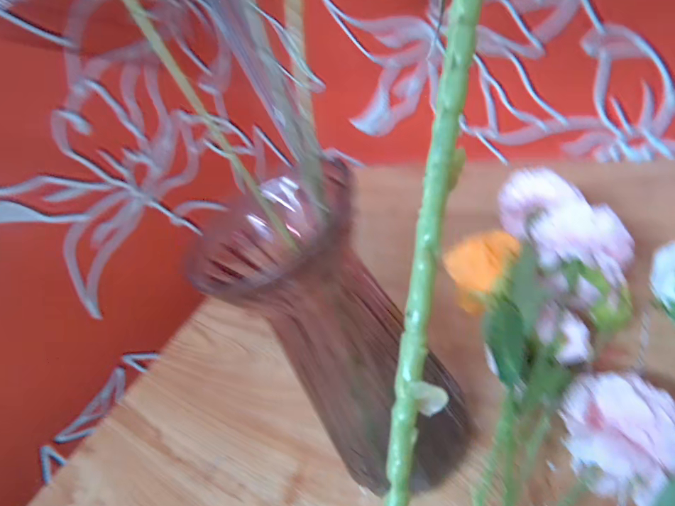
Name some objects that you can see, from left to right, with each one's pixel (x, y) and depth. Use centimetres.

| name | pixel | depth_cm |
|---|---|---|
| clear glass cup | [297, 265] | 21.2 |
| orange flower | [478, 264] | 40.6 |
| white flower | [527, 194] | 40.0 |
| white flower | [554, 323] | 33.9 |
| white flower | [596, 238] | 34.2 |

